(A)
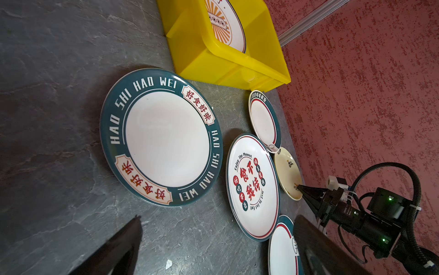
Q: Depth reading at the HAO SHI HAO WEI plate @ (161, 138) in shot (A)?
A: Around 21.4 cm
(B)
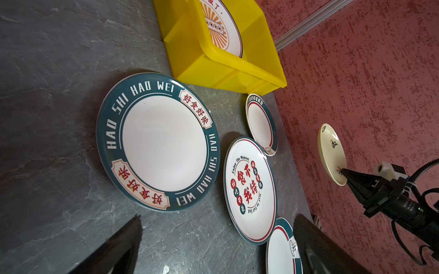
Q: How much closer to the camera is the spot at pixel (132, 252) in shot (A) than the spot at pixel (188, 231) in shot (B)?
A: 13.1 cm
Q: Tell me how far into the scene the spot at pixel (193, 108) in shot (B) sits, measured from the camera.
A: Around 27.4 cm
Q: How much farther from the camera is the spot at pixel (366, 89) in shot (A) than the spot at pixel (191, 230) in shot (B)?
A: 33.1 cm
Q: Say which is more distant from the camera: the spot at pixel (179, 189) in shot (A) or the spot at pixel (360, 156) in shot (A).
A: The spot at pixel (360, 156) in shot (A)
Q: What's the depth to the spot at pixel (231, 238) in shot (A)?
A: Around 26.8 cm
